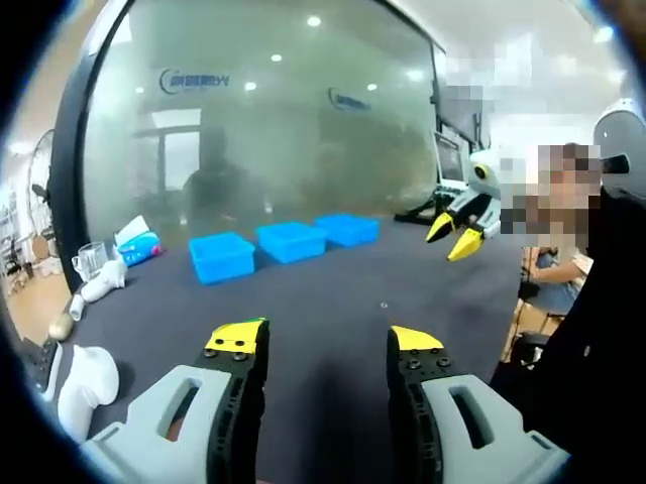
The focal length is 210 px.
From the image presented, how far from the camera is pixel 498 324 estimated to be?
0.209 metres

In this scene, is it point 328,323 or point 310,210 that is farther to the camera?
point 310,210

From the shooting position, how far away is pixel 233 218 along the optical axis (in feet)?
2.121

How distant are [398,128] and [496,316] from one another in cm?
106.2

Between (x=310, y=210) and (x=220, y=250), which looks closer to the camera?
(x=220, y=250)

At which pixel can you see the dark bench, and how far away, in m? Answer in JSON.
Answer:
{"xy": [333, 292], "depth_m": 0.334}

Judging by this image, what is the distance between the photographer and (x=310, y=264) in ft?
1.467

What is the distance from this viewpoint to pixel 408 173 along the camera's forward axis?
1137mm

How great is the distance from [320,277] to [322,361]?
0.661 ft

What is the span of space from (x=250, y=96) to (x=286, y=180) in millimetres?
334

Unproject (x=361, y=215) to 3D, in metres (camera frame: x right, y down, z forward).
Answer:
(0.146, -0.098, 0.980)

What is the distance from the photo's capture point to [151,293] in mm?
293

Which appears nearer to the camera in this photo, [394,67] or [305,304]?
[305,304]

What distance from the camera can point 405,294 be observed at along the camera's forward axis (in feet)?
1.041

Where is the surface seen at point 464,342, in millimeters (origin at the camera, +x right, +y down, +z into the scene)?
(160, 126, 195)

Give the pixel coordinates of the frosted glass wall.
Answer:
[262,121]

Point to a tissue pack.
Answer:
(139, 248)

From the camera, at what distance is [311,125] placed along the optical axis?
731 mm

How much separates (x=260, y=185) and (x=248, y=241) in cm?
19.5

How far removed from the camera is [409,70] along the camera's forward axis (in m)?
0.982
